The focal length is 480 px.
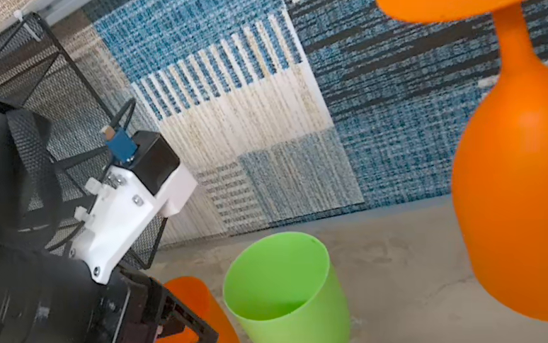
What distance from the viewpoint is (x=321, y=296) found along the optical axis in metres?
0.341

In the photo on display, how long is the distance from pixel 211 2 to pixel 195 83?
97 mm

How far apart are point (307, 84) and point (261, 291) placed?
0.258 m

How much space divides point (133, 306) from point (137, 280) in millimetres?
20

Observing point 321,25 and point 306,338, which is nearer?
point 306,338

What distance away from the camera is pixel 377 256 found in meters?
0.576

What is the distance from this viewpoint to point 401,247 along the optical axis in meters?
0.575

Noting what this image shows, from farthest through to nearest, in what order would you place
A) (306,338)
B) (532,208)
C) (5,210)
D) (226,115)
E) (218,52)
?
1. (226,115)
2. (218,52)
3. (306,338)
4. (532,208)
5. (5,210)

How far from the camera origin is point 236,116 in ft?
2.016

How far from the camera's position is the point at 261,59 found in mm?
567

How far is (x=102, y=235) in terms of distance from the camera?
28.0 centimetres

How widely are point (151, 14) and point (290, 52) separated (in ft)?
0.533

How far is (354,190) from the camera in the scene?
2.147 feet

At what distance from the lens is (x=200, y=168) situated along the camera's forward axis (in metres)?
0.671

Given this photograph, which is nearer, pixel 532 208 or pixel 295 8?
pixel 532 208

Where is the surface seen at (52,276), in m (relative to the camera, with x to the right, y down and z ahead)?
(-0.124, 0.055, 0.245)

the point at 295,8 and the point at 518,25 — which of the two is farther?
the point at 295,8

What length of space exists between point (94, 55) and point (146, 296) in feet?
1.348

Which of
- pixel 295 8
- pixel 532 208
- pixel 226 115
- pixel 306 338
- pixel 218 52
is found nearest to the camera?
pixel 532 208

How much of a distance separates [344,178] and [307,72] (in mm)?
144

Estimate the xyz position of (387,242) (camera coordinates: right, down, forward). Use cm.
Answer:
(11.9, 7.6, 58.8)

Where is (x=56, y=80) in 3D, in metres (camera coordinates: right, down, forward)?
(-0.287, -0.115, 0.594)

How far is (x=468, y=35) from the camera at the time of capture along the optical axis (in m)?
0.533
